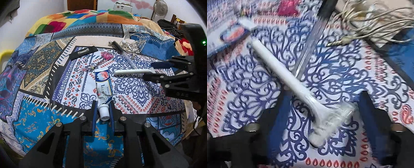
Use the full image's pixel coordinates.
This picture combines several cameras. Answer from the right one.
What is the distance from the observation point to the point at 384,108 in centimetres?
12.7

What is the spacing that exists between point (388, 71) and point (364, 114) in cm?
5.4

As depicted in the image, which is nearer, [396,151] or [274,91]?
[396,151]

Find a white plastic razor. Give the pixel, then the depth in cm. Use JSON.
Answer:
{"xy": [304, 94], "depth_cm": 12.5}

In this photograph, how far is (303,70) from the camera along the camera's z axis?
0.14 meters

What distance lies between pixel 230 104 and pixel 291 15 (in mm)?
106

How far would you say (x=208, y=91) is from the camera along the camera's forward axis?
0.14 metres

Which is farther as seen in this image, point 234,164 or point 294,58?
point 294,58

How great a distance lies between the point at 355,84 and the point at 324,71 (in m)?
0.03

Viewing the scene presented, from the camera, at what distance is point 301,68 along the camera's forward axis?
142mm

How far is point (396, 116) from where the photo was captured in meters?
0.12

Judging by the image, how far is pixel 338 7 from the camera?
163 millimetres

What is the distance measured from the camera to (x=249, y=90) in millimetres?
138

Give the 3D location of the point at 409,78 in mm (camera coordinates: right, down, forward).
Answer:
(87, -2, 133)

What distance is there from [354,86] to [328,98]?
0.02m

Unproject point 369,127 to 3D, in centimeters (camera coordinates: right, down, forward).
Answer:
(3.4, 2.7, 9.4)

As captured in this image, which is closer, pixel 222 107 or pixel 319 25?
pixel 222 107

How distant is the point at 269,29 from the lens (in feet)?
0.52
